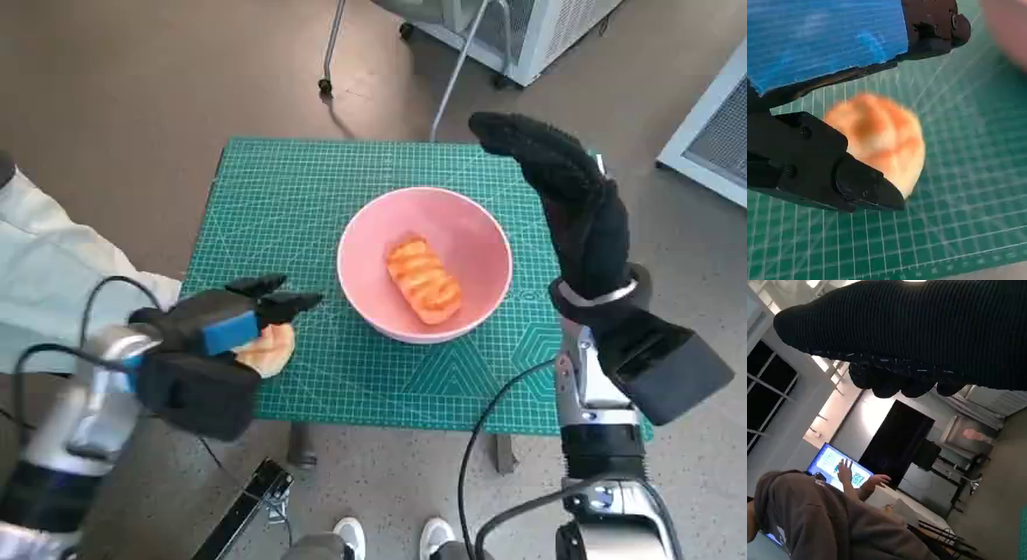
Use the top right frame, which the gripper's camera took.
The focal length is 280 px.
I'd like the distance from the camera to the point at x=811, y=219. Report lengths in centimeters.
The camera is 19.2 cm from the point at x=811, y=219.

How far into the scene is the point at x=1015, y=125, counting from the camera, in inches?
I'd say 8.0 in.

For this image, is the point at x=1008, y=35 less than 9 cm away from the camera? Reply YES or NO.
NO

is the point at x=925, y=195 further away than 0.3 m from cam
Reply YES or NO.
NO

